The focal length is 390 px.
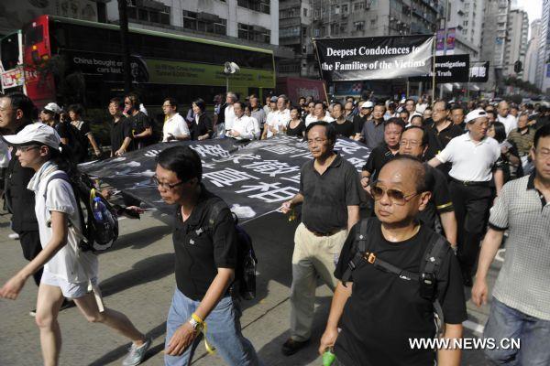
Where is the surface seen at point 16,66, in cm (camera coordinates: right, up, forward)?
(-851, 385, 1300)

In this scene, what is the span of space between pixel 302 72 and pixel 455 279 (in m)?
51.3

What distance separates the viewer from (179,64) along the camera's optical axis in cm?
1622

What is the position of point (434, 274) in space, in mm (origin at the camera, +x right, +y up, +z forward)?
(658, -377, 1630)

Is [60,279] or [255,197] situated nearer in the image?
[60,279]

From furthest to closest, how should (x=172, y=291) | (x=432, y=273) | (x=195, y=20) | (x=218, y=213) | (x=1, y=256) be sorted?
(x=195, y=20)
(x=1, y=256)
(x=172, y=291)
(x=218, y=213)
(x=432, y=273)

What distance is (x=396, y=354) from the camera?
173 centimetres

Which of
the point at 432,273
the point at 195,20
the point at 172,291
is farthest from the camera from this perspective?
the point at 195,20

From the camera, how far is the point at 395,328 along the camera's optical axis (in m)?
1.72

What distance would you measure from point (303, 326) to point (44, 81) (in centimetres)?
1202

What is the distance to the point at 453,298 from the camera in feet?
5.41

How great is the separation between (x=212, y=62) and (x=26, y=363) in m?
16.4

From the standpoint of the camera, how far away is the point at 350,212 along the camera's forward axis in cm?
305

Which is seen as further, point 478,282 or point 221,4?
point 221,4

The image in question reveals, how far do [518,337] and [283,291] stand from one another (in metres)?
2.39

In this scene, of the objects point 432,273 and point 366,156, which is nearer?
point 432,273

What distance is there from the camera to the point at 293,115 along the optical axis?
26.2 ft

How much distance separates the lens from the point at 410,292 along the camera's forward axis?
1677 millimetres

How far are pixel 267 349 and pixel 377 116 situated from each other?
5.12 meters

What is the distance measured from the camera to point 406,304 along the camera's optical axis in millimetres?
1687

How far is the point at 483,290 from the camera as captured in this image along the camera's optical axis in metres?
2.37

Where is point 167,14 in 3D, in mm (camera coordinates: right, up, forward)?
(-7394, 11610, 27062)

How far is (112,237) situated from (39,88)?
38.2 ft
